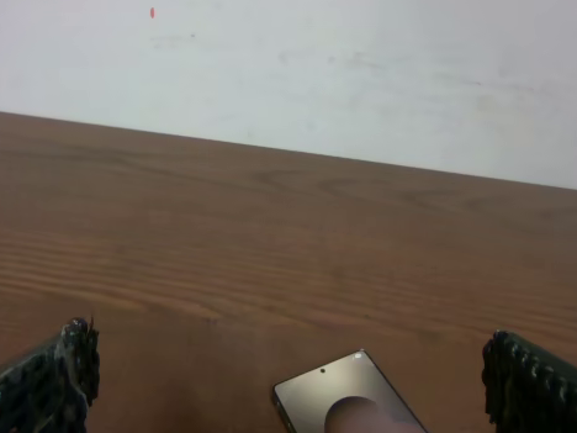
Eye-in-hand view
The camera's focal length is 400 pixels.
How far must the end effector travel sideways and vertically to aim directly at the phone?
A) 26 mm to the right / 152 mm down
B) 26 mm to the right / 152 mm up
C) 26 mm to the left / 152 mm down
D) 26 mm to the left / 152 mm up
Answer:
A
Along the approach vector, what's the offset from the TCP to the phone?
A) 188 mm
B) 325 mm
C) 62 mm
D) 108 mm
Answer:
D
